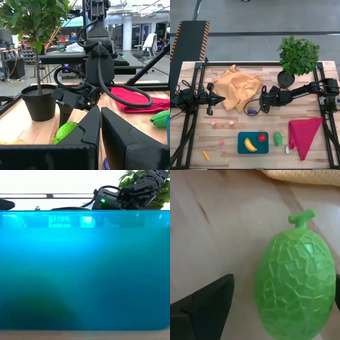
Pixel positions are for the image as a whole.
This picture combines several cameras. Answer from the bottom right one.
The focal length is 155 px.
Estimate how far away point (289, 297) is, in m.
0.081
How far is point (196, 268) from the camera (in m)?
0.107
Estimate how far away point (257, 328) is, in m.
0.110
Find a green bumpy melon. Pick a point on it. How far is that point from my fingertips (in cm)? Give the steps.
Where the fingertips would meet: at (287, 280), depth: about 10.9 cm
Green bumpy melon: at (296, 281), depth: about 8.1 cm
Ahead = object depth - fingertip depth = 8.1 - 10.9 = -2.8 cm
Right of the fingertips: about 0.2 cm
Down from the fingertips: about -0.5 cm
Total distance = sqrt(ahead^2 + right^2 + down^2) = sqrt((-2.8)^2 + 0.2^2 + (-0.5)^2) = 2.9 cm
